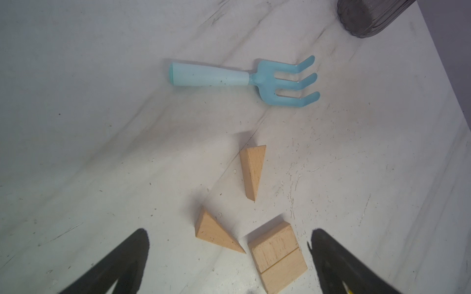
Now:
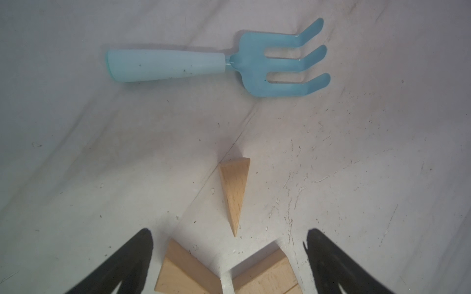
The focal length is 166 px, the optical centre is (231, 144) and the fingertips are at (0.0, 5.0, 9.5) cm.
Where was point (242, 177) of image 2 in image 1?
[260, 158]
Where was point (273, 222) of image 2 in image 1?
[279, 200]
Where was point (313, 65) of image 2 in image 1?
[308, 86]
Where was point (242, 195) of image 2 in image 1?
[261, 171]
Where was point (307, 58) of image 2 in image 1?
[303, 81]
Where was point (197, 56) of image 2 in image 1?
[230, 72]
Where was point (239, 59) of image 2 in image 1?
[257, 77]
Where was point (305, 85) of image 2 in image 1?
[302, 99]
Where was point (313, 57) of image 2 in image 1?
[307, 81]
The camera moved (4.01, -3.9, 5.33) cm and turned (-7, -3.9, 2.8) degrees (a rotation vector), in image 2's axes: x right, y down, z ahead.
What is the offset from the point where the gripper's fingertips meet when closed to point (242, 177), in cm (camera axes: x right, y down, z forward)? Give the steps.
Match in image 1: (260, 158)
Lens distortion: small
Corrected for the turn = (260, 158) rotated by (7, 3.9, -2.8) degrees = (272, 136)
Shift in y = 136 - 177 = -41 px
Pixels from centre = 136 - 144 = -8 px
Depth = (focal length * move down - pixels from centre * move ahead) / shift = (166 * (-3.9) - (-8) * 5.33) / (-41) = (-647.4 - (-42.64)) / (-41) = -604.76 / (-41) = 14.8 cm
Right of the camera ≈ 0.9 cm
Down from the camera ≈ 2.7 cm
Offset = (right, down, depth) - fingertips = (0.9, 2.7, 14.8) - (0.0, 5.0, 9.5) = (0.9, -2.3, 5.3) cm
Between the fingers? no
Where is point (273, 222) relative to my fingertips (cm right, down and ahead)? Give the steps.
Match in image 1: (279, 200)
Lens distortion: small
Corrected for the turn = (279, 200) rotated by (7, 3.9, -2.8) degrees = (292, 177)
Shift in y = 177 - 222 = -45 px
Pixels from centre = 177 - 144 = 33 px
Depth = (focal length * move down - pixels from centre * move ahead) / shift = (166 * (-3.9) - 33 * 5.33) / (-45) = (-647.4 - 175.89) / (-45) = -823.29 / (-45) = 18.3 cm
Right of the camera ≈ 4.7 cm
Down from the camera ≈ 8.1 cm
Offset = (right, down, depth) - fingertips = (4.7, 8.1, 18.3) - (0.0, 5.0, 9.5) = (4.7, 3.1, 8.8) cm
Between the fingers? no
